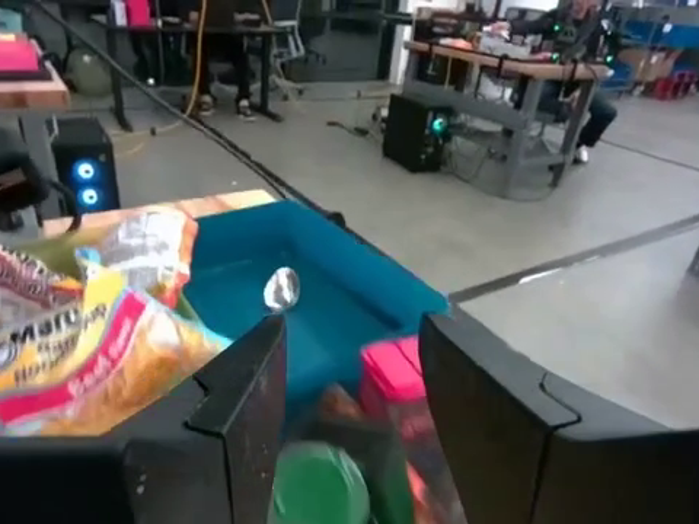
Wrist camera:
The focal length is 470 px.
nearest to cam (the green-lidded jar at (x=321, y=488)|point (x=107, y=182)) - the green-lidded jar at (x=321, y=488)
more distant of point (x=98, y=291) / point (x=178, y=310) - point (x=178, y=310)
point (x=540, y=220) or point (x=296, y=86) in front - point (x=540, y=220)
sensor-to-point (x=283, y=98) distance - 188.9 in
